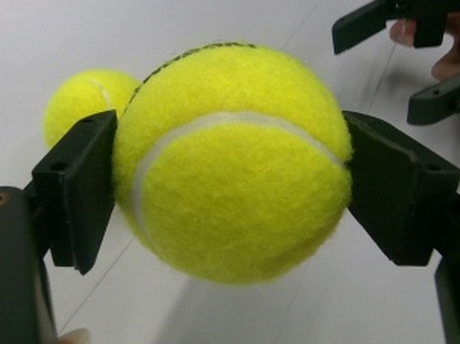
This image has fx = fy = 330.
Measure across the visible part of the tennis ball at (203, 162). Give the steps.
True span ≈ 6.2 cm
Edges: (113, 162), (343, 162)
Span in pixels = 343 - 113 = 230 px
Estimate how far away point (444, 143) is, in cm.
25.7
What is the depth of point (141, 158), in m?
0.084
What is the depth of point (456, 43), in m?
0.254
